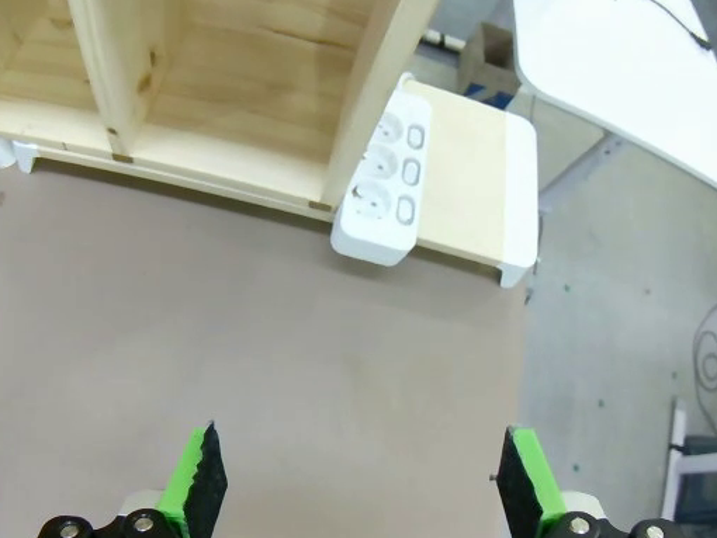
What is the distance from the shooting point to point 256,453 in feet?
1.42

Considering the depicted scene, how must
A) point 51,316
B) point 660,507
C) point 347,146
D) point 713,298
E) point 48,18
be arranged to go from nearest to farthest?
point 347,146
point 51,316
point 48,18
point 660,507
point 713,298

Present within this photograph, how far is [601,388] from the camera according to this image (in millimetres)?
1579

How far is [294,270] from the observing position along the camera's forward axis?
19.73 inches

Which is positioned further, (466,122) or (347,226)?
(466,122)

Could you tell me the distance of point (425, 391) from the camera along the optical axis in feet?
1.61

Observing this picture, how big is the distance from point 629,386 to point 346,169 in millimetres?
1637

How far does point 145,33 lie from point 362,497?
453 mm

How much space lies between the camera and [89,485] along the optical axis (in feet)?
1.25

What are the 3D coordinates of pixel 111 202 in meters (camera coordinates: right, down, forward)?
(-0.252, -0.071, 0.477)

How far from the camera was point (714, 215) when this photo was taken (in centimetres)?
208.1

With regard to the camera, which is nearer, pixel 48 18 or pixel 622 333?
pixel 48 18

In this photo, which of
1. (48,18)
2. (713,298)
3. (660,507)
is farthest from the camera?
(713,298)

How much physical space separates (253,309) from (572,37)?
72.2cm

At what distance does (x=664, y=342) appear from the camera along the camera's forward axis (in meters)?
1.72

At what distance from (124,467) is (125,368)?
91 mm

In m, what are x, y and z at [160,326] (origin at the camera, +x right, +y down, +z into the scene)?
(-0.185, 0.053, 0.449)

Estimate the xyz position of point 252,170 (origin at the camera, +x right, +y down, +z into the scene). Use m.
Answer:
(-0.096, -0.090, 0.449)

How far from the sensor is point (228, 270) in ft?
1.59

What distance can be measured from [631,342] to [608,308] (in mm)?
161

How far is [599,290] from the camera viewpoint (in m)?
1.72

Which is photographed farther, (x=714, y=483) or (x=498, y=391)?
(x=714, y=483)

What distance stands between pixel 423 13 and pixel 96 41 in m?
0.21
